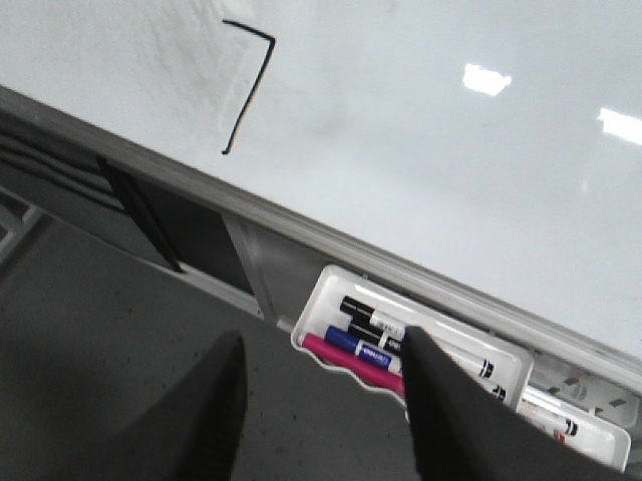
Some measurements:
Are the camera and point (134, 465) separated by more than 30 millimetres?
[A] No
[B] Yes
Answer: [B]
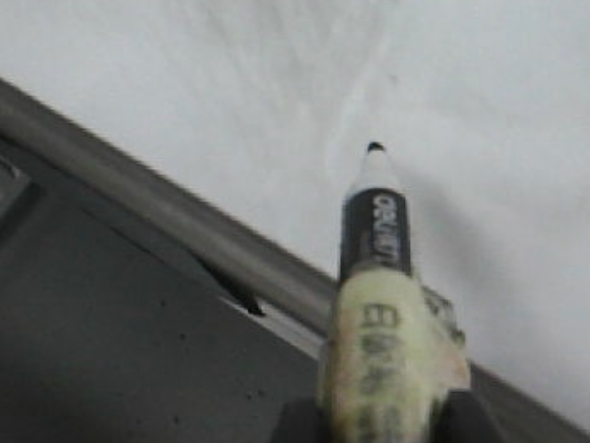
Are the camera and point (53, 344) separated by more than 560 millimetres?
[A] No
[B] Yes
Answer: [B]
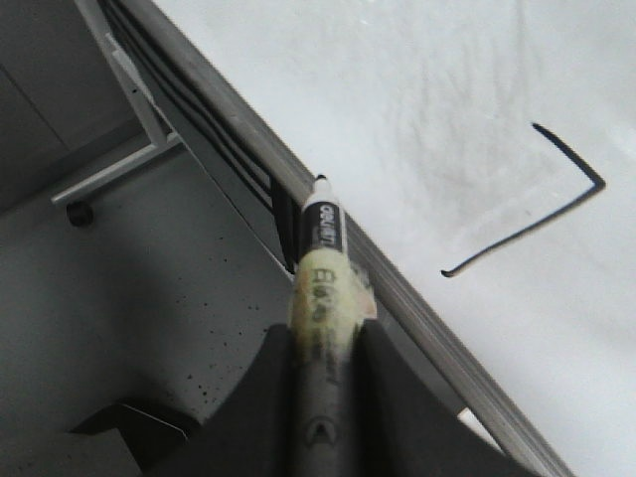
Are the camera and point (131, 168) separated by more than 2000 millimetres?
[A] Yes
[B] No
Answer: [B]
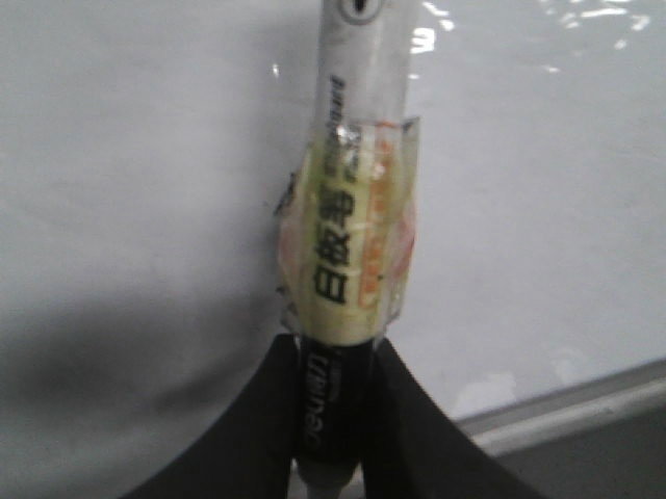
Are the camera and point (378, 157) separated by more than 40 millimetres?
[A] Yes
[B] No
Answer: [A]
